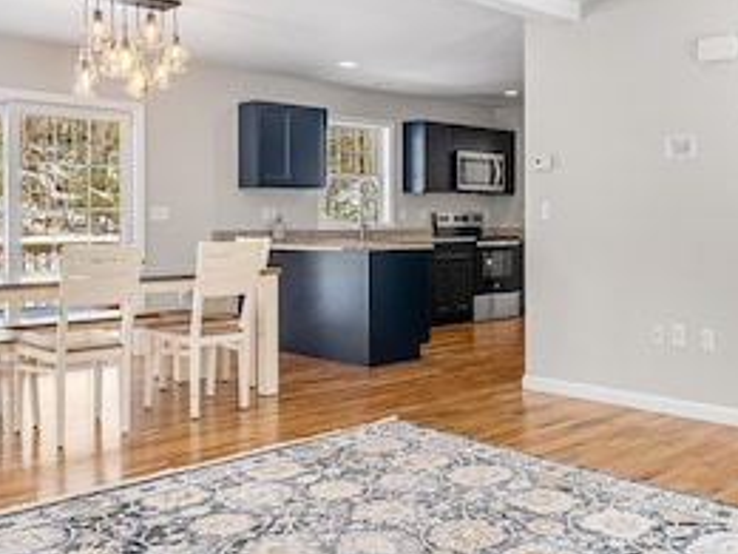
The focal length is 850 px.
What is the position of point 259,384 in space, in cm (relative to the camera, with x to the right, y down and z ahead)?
(-63, 64, 537)

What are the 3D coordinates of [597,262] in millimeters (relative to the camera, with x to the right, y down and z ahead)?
(1391, -91, 4966)

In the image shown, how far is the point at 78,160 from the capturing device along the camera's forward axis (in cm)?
681

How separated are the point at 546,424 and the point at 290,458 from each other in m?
1.37

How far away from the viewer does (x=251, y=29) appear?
19.5 ft

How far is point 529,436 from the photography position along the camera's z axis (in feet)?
13.8

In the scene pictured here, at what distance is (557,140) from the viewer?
5.14 meters

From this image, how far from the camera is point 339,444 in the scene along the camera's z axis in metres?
4.12

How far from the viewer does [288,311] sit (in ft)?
23.3

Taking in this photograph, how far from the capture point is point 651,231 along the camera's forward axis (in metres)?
4.67

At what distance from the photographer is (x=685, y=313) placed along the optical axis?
179 inches

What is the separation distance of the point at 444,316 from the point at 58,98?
3.96 metres

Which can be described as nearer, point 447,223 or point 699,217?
point 699,217

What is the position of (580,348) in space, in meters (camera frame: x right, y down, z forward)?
(1.31, 0.43, 5.09)

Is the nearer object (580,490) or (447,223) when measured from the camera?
(580,490)

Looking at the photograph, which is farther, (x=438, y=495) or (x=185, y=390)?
(x=185, y=390)

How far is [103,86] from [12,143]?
77 cm

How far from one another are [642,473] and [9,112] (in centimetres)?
517

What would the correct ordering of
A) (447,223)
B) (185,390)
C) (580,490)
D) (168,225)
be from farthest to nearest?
1. (447,223)
2. (168,225)
3. (185,390)
4. (580,490)

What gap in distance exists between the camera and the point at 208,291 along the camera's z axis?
5.08m

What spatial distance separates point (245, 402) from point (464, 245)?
386 cm

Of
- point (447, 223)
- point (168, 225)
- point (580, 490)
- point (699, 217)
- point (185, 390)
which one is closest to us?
point (580, 490)

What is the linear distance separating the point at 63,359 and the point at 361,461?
5.39 feet
